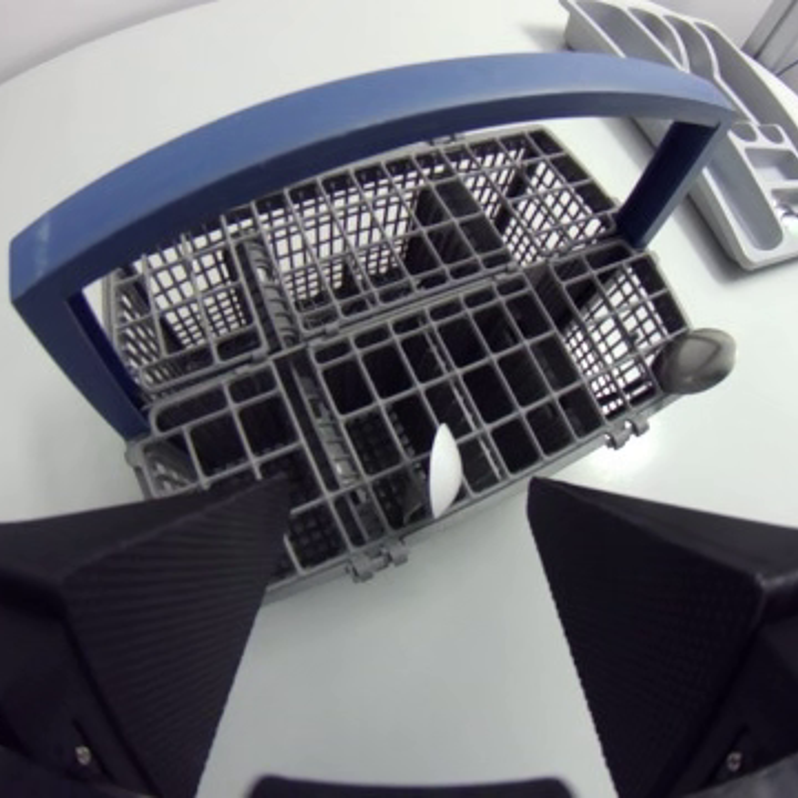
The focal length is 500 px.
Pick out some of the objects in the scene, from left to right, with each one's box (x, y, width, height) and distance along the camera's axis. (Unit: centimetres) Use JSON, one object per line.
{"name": "dishwasher cutlery basket", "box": [11, 53, 723, 537], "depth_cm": 16.6}
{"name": "metal spoon", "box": [652, 328, 84, 67], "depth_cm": 16.9}

